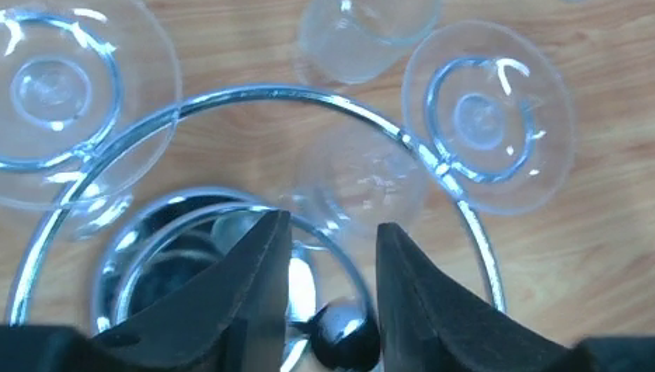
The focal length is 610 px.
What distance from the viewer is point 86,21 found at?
0.401 metres

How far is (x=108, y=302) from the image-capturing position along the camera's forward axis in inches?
14.73

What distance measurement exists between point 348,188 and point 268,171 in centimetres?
6.0

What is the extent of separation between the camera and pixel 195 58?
42.1cm

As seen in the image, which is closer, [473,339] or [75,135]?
[473,339]

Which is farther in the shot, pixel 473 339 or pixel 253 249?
pixel 253 249

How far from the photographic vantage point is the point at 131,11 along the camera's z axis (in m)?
0.412

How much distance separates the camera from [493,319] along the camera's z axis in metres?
0.086

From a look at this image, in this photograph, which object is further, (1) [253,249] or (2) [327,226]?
(2) [327,226]

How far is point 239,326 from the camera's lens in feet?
0.269

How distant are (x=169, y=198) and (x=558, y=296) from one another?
12.20 inches

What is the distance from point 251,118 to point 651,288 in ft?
1.199

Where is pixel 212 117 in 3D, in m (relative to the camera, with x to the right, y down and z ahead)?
(-0.079, -0.048, 0.417)

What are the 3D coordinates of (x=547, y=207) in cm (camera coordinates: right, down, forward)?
(18.0, 1.7, 49.4)

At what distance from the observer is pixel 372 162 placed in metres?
0.450

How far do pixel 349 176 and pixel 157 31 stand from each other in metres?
0.169

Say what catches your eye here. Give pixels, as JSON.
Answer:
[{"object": "loose glass", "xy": [368, 10]}]

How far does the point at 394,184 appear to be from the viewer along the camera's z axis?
0.454m
